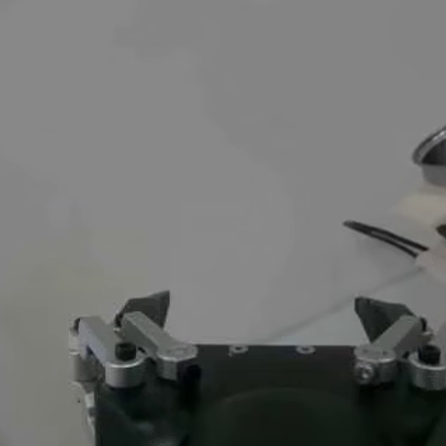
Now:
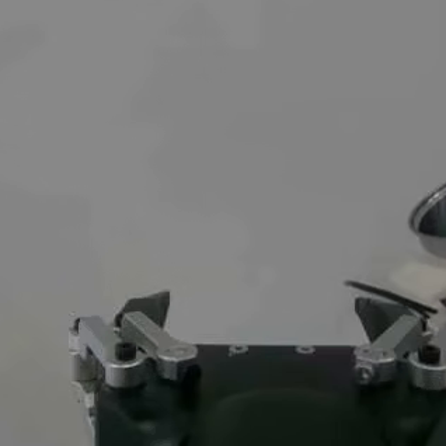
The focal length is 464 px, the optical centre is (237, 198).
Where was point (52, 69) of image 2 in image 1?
[59, 3]
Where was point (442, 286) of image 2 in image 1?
[443, 213]
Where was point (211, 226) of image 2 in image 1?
[216, 166]
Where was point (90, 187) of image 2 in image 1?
[97, 125]
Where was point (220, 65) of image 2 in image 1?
[229, 3]
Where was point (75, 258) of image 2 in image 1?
[82, 196]
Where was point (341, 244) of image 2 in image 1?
[343, 187]
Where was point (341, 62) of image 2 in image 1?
[350, 3]
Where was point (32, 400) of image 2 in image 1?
[42, 331]
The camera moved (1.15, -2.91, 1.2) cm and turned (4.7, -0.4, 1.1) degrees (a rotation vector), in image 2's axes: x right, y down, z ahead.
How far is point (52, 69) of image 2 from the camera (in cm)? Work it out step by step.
In image 1: (59, 3)
Lens distortion: small
With the camera's turn undone = (59, 3) rotated by (-4.7, 0.4, -1.1) degrees = (65, 50)
Disparity in y = 50 − 69 = -19 px
Pixels from centre = 50 − 198 = -148 px
Depth = (focal length × move down − pixels from centre × move ahead) ÷ disparity = (464 × (-2.91) − (-148) × 1.2) ÷ (-19) = (-1350.24 − (-177.6)) ÷ (-19) = -1172.64 ÷ (-19) = 61.7 cm
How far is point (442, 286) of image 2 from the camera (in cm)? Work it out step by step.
In image 1: (443, 213)
Lens distortion: small
With the camera's turn undone = (443, 213) rotated by (-4.7, 0.4, -1.1) degrees = (449, 247)
Disparity in y = 247 − 286 = -39 px
Pixels from centre = 247 − 198 = 49 px
Depth = (focal length × move down − pixels from centre × move ahead) ÷ disparity = (464 × (-2.91) − 49 × 1.2) ÷ (-39) = (-1350.24 − 58.8) ÷ (-39) = -1409.04 ÷ (-39) = 36.1 cm
